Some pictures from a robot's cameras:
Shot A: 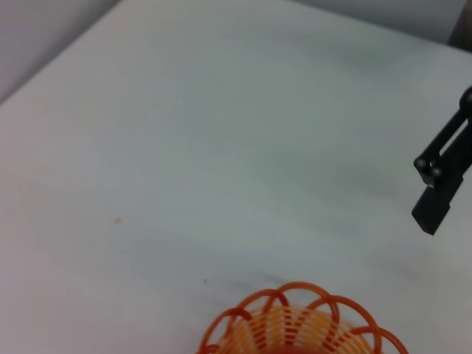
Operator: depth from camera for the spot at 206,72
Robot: about 49.1 centimeters
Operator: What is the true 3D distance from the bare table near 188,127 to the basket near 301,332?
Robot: about 21.4 centimeters
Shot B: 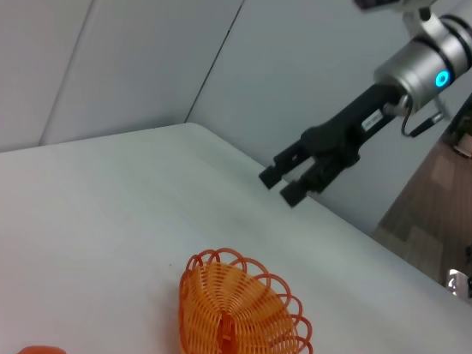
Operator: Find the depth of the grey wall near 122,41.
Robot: about 63.0 centimeters
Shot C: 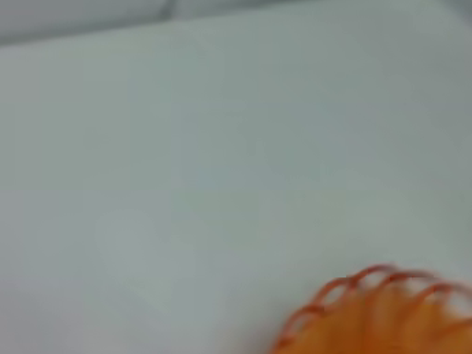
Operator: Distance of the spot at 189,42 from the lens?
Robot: about 60.2 centimeters
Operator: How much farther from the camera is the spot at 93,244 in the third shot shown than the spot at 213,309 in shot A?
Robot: 10.1 centimeters
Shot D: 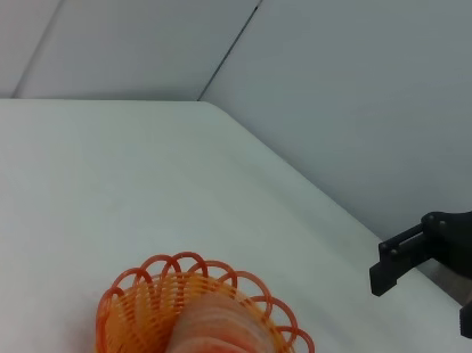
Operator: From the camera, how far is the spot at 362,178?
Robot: about 87.0 centimeters
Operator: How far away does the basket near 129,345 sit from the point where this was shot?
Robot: about 39.5 centimeters
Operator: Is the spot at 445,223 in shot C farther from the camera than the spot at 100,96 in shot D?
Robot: no
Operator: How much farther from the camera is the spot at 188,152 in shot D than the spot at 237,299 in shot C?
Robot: 30.1 centimeters
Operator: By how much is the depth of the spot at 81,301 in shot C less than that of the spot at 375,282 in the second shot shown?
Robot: 31.2 centimeters
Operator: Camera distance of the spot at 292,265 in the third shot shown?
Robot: about 47.9 centimeters
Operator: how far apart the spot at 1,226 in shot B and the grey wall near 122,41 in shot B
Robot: about 27.8 centimeters
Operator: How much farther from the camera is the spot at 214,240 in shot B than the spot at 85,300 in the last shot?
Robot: 16.9 centimeters
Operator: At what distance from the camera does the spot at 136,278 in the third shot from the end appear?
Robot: about 48.1 centimeters
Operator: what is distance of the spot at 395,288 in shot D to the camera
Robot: about 74.4 centimeters
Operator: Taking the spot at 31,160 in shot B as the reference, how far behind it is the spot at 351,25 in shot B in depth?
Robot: about 21.6 centimeters
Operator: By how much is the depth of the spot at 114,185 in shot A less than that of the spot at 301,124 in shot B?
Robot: 47.9 centimeters
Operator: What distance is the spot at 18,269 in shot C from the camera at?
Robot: about 38.8 centimeters
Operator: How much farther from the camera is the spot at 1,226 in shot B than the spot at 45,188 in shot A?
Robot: 8.6 centimeters
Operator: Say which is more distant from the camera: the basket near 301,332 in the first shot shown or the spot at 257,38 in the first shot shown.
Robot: the spot at 257,38 in the first shot shown
